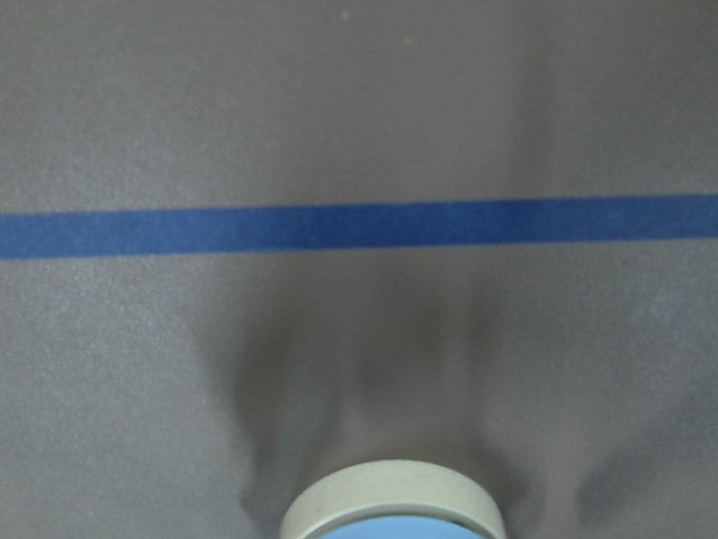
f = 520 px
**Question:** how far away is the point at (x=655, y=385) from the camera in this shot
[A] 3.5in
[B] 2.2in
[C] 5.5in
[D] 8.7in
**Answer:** C

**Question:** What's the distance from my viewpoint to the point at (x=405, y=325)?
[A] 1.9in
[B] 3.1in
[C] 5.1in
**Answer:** C

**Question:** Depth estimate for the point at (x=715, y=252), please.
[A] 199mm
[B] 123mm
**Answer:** B

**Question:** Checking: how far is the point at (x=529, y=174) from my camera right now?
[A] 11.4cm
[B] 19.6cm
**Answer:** A

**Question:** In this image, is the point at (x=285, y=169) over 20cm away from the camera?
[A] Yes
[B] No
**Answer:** B

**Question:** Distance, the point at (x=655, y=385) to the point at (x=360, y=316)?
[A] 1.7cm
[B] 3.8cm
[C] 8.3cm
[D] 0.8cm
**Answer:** C

